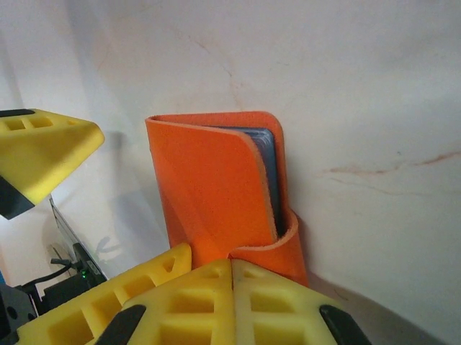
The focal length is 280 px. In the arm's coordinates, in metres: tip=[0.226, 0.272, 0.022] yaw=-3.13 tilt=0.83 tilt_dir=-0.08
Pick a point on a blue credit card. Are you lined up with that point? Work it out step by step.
Blue credit card: pixel (261, 136)
Going straight down, the gripper lands at: (265, 252)
Offset right in the picture ≈ 0.000 m
Offset up in the picture ≈ 0.045 m
Picture right, in the arm's axes = (cos(yaw), sin(yaw)) = (cos(-3.13), sin(-3.13)) = (-1.000, -0.012)
Picture up, in the arm's axes = (-sin(yaw), cos(yaw)) = (0.012, -1.000)
Move = offset right * picture right + offset up * picture up = 0.000 * (-1.000, -0.012) + 0.045 * (0.012, -1.000) = (0.001, -0.045) m
Target = tip + move = (0.226, 0.272) + (0.001, -0.045) = (0.227, 0.227) m
Distance to move = sqrt(0.001^2 + (-0.045)^2) = 0.045 m
Lined up (within 0.02 m)? 0.045 >= 0.02, so no
